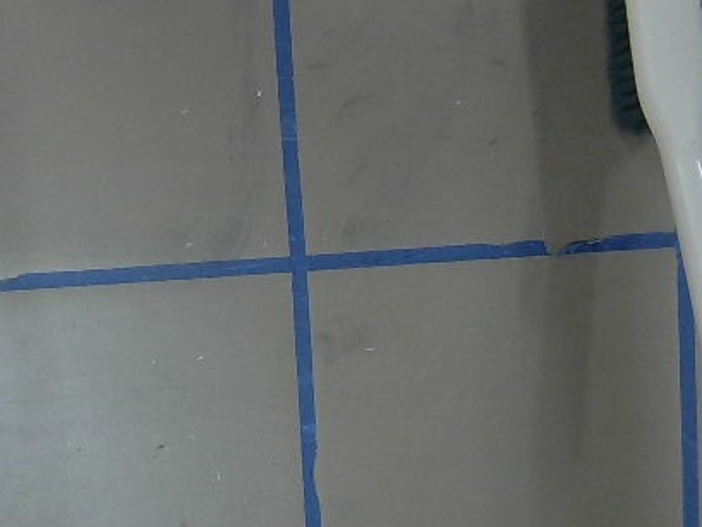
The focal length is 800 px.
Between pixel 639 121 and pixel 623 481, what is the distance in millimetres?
223

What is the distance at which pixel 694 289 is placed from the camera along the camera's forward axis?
43.3 centimetres

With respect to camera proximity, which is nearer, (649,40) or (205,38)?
(649,40)

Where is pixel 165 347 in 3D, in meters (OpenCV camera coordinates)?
(-0.115, 0.052, 0.486)

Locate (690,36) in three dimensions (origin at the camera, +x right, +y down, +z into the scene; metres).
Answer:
(0.182, -0.122, 0.450)

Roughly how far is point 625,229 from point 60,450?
1.233 feet

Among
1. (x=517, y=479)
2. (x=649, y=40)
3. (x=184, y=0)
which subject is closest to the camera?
(x=649, y=40)

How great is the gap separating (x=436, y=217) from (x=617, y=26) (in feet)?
0.513

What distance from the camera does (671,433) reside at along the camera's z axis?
1.688ft

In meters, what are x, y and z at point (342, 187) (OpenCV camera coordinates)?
(-0.006, -0.046, 0.490)

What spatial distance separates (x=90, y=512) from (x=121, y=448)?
0.045 metres

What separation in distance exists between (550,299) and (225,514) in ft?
0.795

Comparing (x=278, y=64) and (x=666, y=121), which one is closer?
(x=666, y=121)

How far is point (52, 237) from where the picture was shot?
477 millimetres

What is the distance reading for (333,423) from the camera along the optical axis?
497 millimetres

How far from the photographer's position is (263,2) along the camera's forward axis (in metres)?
0.480

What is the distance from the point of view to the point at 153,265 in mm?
483

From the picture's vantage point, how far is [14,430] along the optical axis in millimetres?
481

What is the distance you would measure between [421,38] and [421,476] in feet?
0.884

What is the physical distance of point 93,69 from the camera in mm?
474

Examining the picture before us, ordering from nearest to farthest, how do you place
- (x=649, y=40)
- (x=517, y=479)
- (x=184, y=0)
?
(x=649, y=40) → (x=184, y=0) → (x=517, y=479)

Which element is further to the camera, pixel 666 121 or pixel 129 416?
pixel 129 416

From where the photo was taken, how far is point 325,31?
48.4 centimetres
